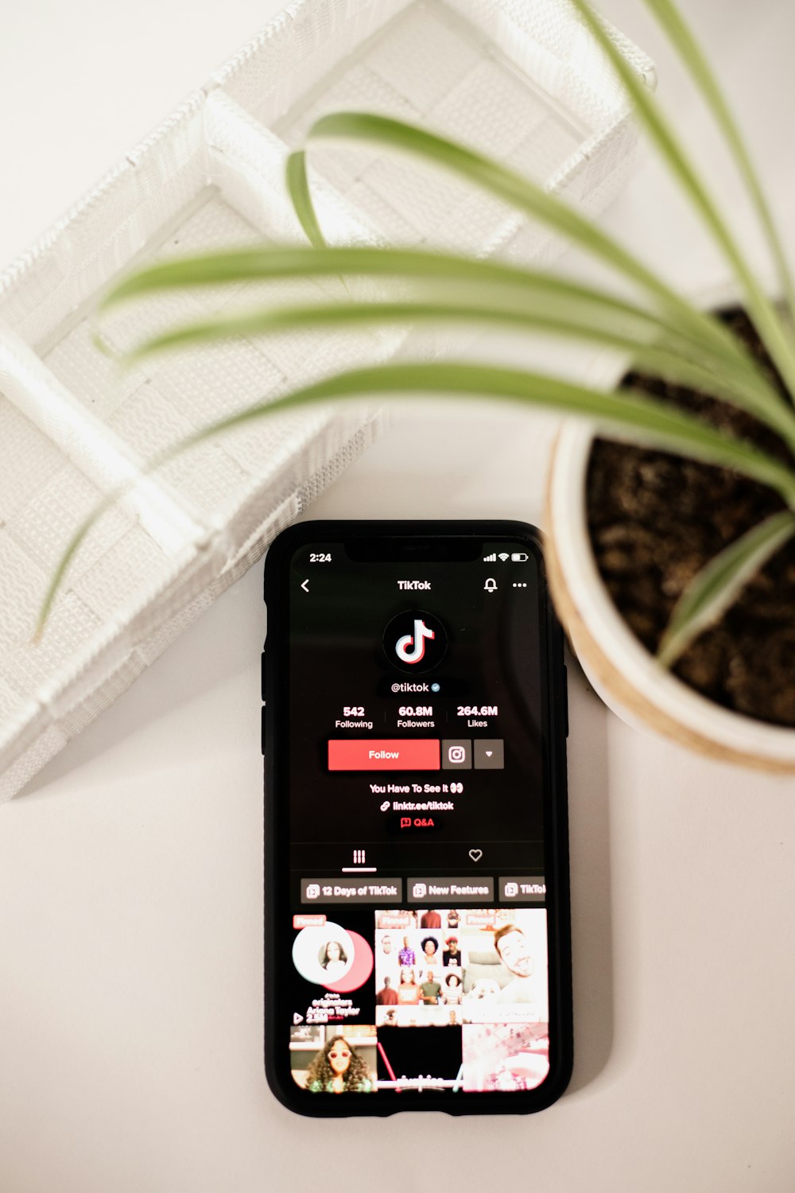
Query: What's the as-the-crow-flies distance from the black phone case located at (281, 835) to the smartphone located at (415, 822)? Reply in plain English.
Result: The direct distance between the black phone case located at (281, 835) and the smartphone located at (415, 822) works out to 1.4in.
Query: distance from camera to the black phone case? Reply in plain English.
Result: Seen from the camera, the black phone case lies at a depth of 15.6in.
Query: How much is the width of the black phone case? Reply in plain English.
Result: The breadth of the black phone case is about 3.1in.
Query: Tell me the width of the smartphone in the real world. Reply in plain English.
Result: The real width of the smartphone is roughly 3.0in.
